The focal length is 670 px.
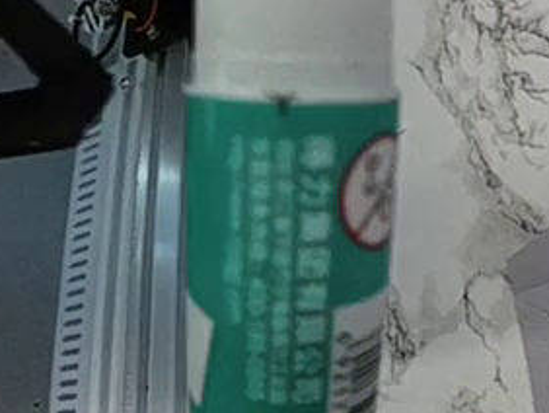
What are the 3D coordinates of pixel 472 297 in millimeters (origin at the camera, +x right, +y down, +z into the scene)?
(94, 44, 312)

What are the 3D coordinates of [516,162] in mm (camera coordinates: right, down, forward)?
(123, -21, 325)

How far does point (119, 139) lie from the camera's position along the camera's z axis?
0.500m

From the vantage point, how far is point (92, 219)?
478mm

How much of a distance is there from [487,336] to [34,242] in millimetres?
353

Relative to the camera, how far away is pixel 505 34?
35.8cm

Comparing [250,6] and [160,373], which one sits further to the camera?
[160,373]

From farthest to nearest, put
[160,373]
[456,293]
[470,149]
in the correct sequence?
[160,373] > [470,149] > [456,293]

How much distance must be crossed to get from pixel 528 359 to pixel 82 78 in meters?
0.245

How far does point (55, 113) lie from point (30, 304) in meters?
0.406

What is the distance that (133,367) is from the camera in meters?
0.403

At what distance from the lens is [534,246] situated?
0.301m

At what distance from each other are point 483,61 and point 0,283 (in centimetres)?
39.4

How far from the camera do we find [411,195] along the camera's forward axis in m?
0.351

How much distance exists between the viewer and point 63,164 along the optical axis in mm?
527

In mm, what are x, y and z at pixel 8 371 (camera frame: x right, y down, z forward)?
(-194, 124, 462)

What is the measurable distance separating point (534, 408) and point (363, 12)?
0.270 m

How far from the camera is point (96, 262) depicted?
45.9 centimetres

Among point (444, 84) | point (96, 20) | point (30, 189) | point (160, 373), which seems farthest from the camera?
point (96, 20)

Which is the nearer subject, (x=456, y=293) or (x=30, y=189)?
(x=456, y=293)

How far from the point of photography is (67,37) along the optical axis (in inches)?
4.59

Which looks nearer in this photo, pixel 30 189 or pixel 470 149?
pixel 470 149

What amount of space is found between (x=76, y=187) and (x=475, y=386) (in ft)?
1.098
